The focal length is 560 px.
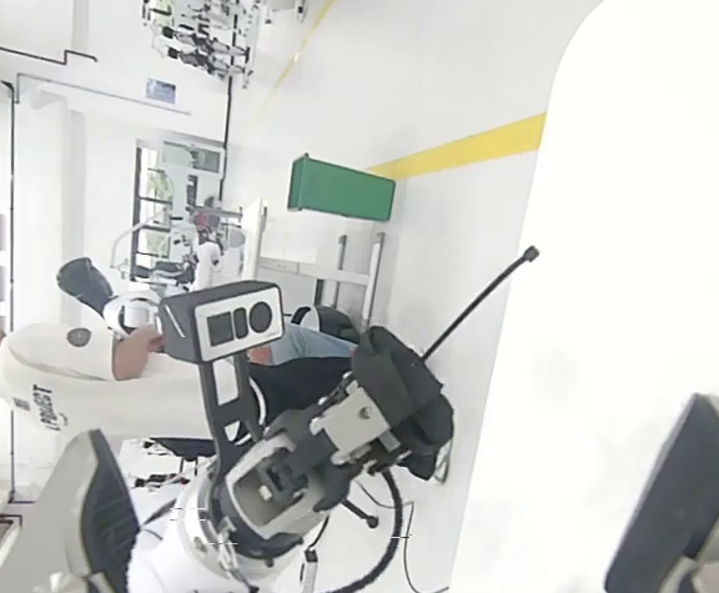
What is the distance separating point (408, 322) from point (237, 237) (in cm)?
121.3

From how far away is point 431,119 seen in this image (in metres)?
2.491

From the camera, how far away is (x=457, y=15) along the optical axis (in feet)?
7.922

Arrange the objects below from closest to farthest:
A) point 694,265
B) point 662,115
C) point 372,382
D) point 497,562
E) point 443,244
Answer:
point 372,382, point 694,265, point 662,115, point 497,562, point 443,244

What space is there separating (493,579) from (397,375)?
0.316m

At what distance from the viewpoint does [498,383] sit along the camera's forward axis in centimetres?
48.9

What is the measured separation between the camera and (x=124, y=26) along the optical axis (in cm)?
657.5

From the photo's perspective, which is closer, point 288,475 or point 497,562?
point 288,475

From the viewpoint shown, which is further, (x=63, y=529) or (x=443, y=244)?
(x=443, y=244)

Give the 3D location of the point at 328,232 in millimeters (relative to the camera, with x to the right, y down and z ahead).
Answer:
(-179, -344, 3540)

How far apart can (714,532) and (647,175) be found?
350 millimetres

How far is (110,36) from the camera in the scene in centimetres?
658.4

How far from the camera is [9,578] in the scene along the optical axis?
0.081 metres

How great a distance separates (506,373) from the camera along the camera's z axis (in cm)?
47.8

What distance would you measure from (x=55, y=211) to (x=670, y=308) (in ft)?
24.394

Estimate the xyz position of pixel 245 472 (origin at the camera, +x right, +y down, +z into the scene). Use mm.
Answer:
(-51, 81, 242)

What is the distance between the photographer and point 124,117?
680.8 centimetres

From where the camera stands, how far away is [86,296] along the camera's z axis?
2706 millimetres

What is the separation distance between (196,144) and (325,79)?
2996 millimetres

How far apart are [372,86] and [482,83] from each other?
4.381ft

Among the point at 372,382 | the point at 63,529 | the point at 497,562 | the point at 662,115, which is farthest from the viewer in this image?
the point at 497,562

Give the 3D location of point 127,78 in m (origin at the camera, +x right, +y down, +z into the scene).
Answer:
(-2.537, -2.301, 6.750)
